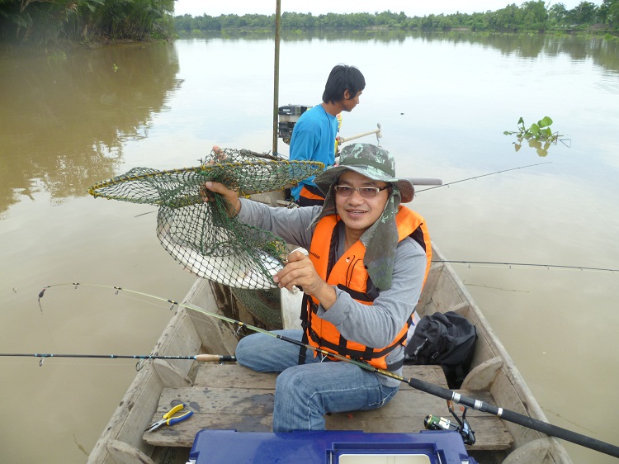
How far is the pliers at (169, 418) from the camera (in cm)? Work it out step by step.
Edge pixels: (145, 432), (190, 410)
Real span across the view ≈ 31.3 cm
Span in the image = √((190 − 145)² + (432 − 410)²) = 50 px
Focal length ≈ 410 px
Distance = focal length × real span / span in the image = 410 × 31.3 / 50 = 256.7 cm
